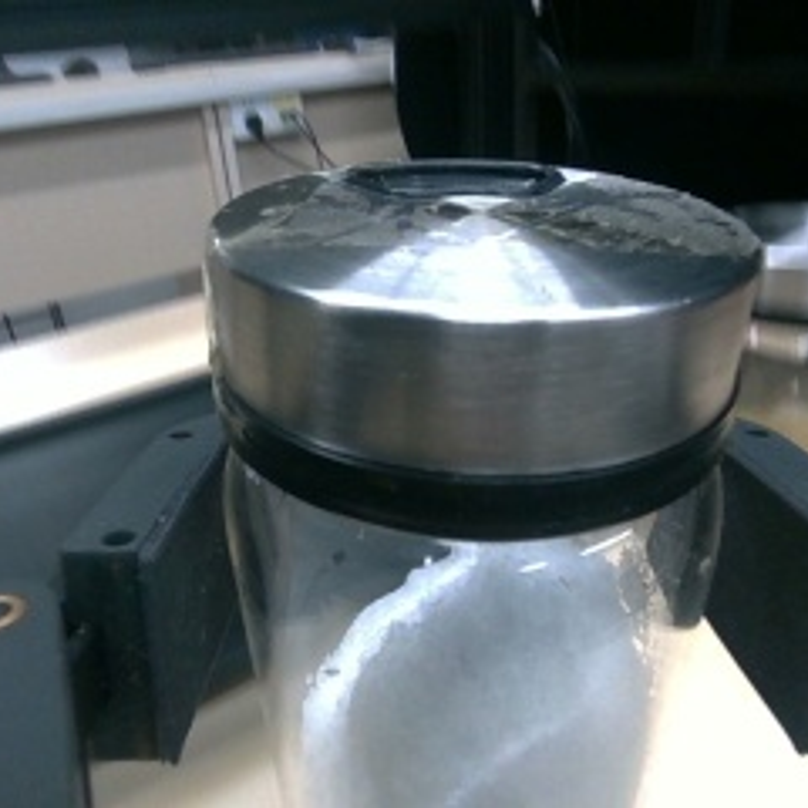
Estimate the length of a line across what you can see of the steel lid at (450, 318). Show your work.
True size: about 5.2 cm
Edges: (213, 318), (745, 318)
Apparent size = 745 - 213 = 532 px
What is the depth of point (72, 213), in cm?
143.2
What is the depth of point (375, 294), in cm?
6.3
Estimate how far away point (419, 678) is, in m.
0.08
